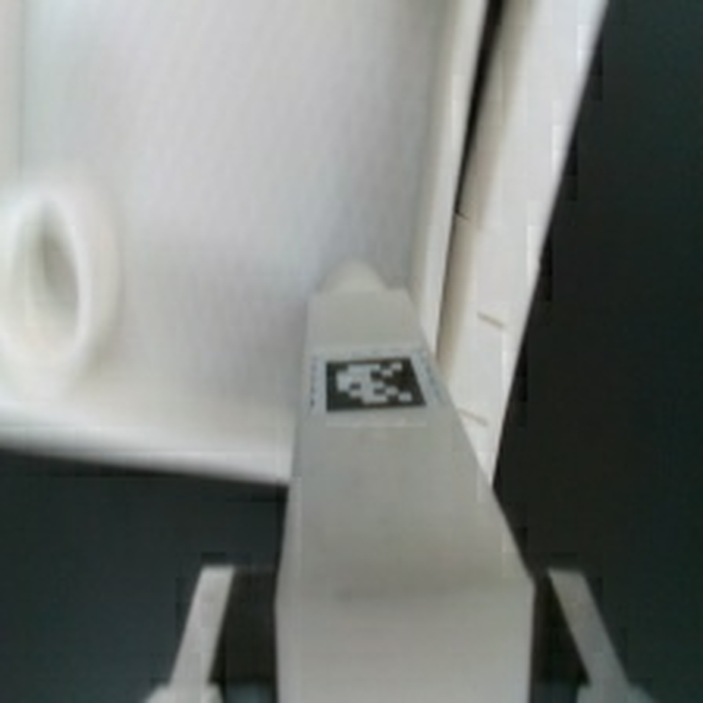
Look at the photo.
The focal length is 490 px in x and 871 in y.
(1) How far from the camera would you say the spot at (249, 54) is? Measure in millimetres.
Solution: 169 millimeters
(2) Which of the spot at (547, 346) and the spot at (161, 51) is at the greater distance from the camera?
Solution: the spot at (547, 346)
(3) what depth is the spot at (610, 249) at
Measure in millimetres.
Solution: 194 millimeters
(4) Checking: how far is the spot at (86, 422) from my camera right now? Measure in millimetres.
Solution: 182 millimeters
